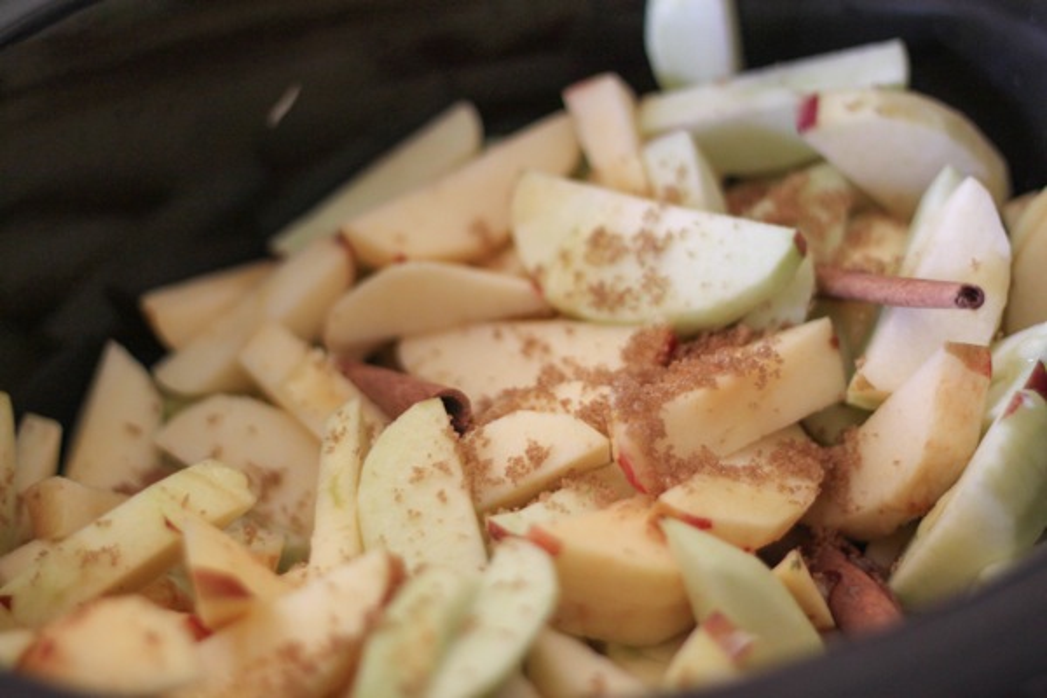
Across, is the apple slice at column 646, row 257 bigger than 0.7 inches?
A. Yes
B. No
A. Yes

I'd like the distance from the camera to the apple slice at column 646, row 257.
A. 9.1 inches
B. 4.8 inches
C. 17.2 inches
C. 17.2 inches

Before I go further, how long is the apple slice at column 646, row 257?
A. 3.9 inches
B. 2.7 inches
B. 2.7 inches

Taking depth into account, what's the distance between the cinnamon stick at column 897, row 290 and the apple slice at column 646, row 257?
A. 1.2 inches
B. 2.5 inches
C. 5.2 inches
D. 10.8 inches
B. 2.5 inches

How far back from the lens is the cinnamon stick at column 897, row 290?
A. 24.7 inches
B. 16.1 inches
B. 16.1 inches

